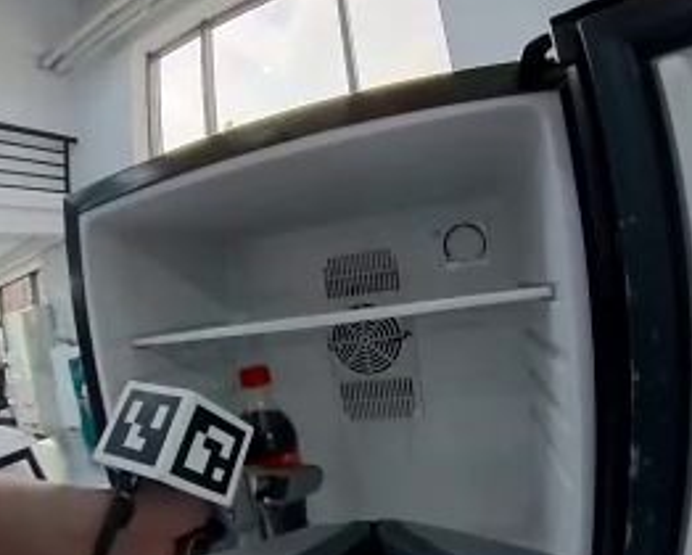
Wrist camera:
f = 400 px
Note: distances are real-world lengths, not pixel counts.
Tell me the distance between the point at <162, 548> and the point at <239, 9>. approximately 499.0 cm
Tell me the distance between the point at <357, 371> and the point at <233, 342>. approximately 16.3 cm
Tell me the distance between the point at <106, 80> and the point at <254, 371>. approximately 558.6 cm
